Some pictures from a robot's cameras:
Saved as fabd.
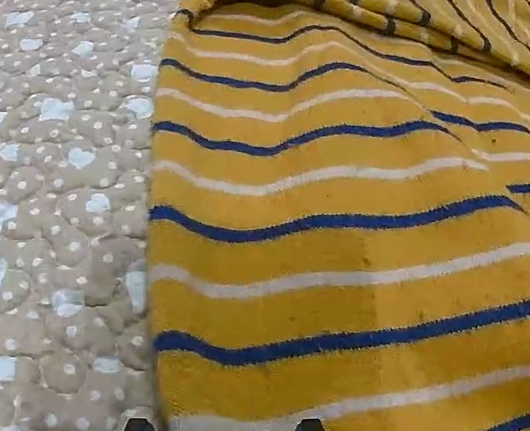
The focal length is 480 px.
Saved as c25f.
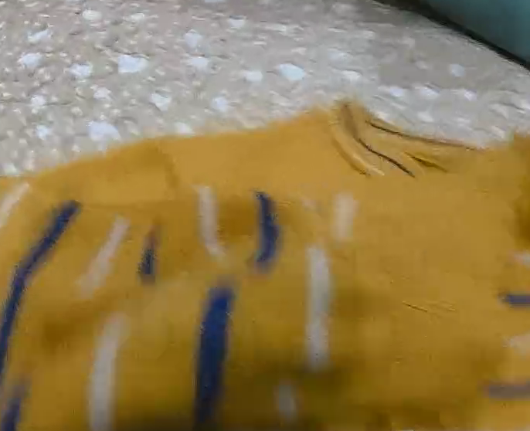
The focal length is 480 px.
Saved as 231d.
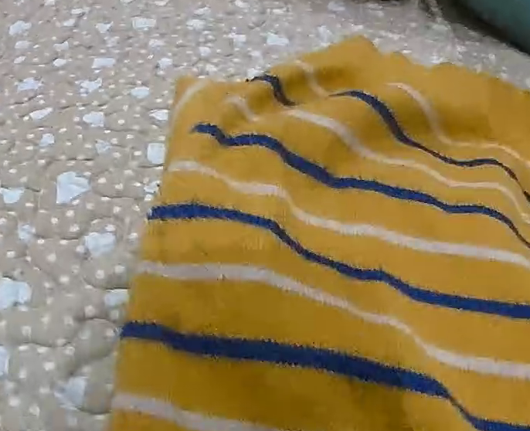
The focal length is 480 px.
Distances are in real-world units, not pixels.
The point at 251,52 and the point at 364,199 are 17.7 centimetres apart.
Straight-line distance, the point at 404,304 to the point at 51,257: 13.1 centimetres.
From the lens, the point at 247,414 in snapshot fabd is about 12.4 centimetres away.
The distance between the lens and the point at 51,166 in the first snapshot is 17.9 centimetres.
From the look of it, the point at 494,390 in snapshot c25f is 15.4 centimetres from the camera.
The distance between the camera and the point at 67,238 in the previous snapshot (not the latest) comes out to 15.4 centimetres.
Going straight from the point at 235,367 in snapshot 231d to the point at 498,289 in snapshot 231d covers 10.5 centimetres.
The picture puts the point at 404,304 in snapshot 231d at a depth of 14.7 centimetres.
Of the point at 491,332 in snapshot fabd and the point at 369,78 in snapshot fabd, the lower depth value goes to the point at 491,332 in snapshot fabd.
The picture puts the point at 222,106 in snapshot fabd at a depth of 20.8 centimetres.
